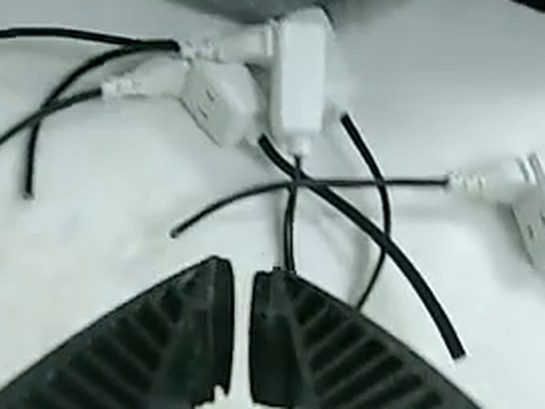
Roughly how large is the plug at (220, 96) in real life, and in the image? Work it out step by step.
Physical span ≈ 3.5 cm
Opposite edges: (218, 142), (223, 62)
Span in pixels = √((223 − 218)² + (142 − 62)²) = 80 px
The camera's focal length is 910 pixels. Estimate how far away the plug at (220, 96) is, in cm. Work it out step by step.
Depth = focal length × physical span ÷ span in pixels = 910 × 3.5 ÷ 80 = 39.8 cm
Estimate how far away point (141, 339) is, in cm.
11.3
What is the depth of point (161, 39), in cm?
42.2
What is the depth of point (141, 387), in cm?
10.5
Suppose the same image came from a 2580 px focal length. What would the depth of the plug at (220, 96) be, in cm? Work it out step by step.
Depth = focal length × physical span ÷ span in pixels = 2580 × 3.5 ÷ 80 = 112.9 cm
